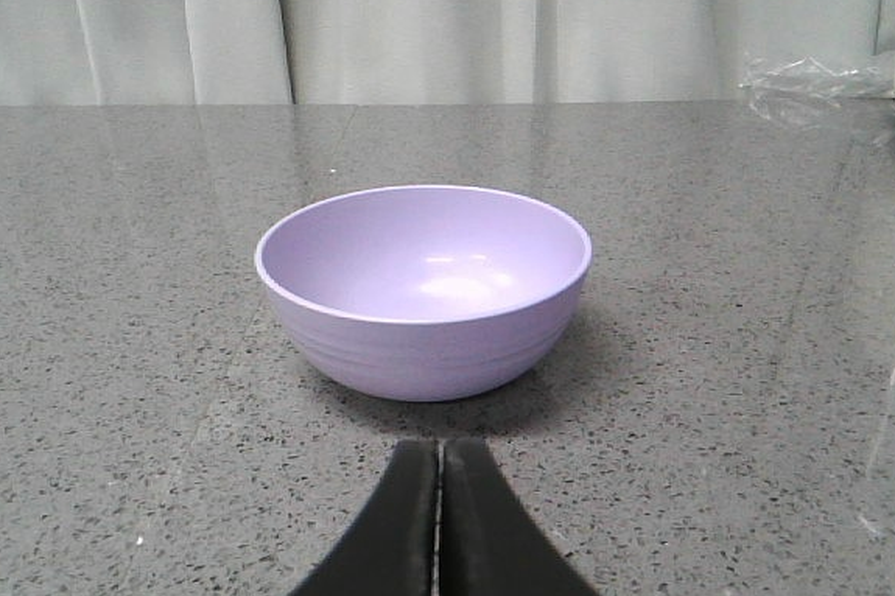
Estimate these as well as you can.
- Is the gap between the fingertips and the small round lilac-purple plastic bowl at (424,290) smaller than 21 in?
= yes
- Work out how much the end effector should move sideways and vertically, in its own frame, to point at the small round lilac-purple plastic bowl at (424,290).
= left by 0.2 in / down by 2.1 in
